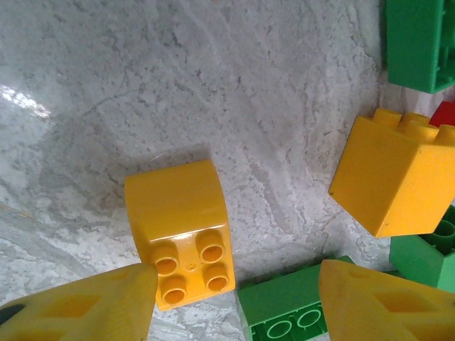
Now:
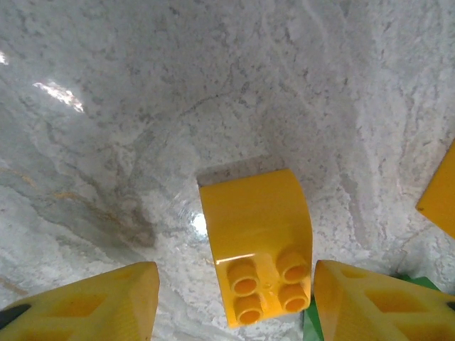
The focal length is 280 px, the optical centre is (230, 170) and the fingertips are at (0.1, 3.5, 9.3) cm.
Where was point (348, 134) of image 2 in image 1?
[251, 127]
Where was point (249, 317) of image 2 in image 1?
[174, 297]
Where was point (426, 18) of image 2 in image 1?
[303, 23]
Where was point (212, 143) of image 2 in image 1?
[118, 141]
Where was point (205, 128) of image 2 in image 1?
[108, 126]
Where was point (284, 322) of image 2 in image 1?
[221, 308]
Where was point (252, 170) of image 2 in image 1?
[162, 164]
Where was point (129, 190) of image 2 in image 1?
[42, 188]
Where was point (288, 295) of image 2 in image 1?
[210, 275]
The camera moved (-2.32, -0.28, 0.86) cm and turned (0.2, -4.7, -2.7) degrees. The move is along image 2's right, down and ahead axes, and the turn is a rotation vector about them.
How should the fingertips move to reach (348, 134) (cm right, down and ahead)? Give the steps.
In image 1: (251, 127)
Lens distortion: small
Corrected for the turn = (251, 127) rotated by (-0.2, 4.7, 2.7) degrees = (276, 129)
Parallax in x = 276 − 348 = -72 px
Pixels from centre = 276 − 230 = 46 px
Depth = (focal length × move right − pixels from centre × move ahead) / parallax = (280 × (-2.32) − 46 × 0.86) / (-72) = (-649.6 − 39.56) / (-72) = -689.16 / (-72) = 9.6 cm
Right of the camera = (x − centre x) × depth / focal length = (348 − 230) × 9.6 / 280 = 4.0 cm
Down from the camera = (y − centre y) × depth / focal length = (134 − 170) × 9.6 / 280 = -1.2 cm
From the fingertips = (right, down, depth) − fingertips = (4.0, -1.2, 9.6) − (0.1, 3.5, 9.3) = (3.9, -4.7, 0.3) cm
Is that point where the fingertips would close? no
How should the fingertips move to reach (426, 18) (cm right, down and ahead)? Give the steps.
In image 1: (303, 23)
Lens distortion: small
Corrected for the turn = (303, 23) rotated by (-0.2, 4.7, 2.7) degrees = (335, 25)
Parallax in x = 335 − 426 = -91 px
Pixels from centre = 335 − 230 = 105 px
Depth = (focal length × move right − pixels from centre × move ahead) / parallax = (280 × (-2.32) − 105 × 0.86) / (-91) = (-649.6 − 90.3) / (-91) = -739.9 / (-91) = 8.1 cm
Right of the camera = (x − centre x) × depth / focal length = (426 − 230) × 8.1 / 280 = 5.7 cm
Down from the camera = (y − centre y) × depth / focal length = (18 − 170) × 8.1 / 280 = -4.4 cm
From the fingertips = (right, down, depth) − fingertips = (5.7, -4.4, 8.1) − (0.1, 3.5, 9.3) = (5.6, -7.9, -1.2) cm
Is that point where the fingertips would close? no
